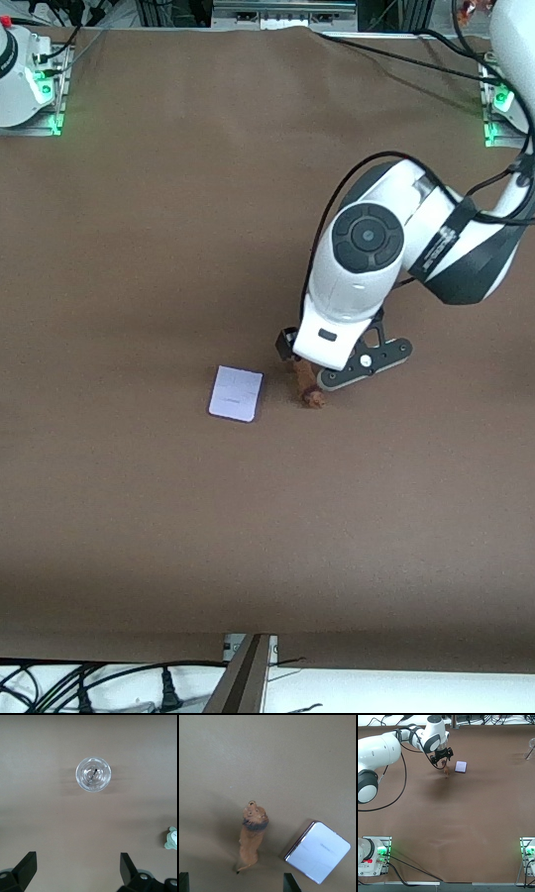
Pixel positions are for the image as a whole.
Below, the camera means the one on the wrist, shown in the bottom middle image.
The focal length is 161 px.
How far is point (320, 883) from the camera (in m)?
0.294
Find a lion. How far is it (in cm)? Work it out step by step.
Location: (252, 839)
Opposite edges: (240, 835), (262, 838)
Size in the image = sqrt((262 - 240)**2 + (838 - 835)**2) = 22 px
Physical size ~ 3.5 cm
Distance = focal length * physical size / size in the image = 161 * 3.5 / 22 = 25.6 cm
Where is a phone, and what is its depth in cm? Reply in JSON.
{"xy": [318, 851], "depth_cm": 28.1}
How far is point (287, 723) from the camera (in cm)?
24.6
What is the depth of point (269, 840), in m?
0.284
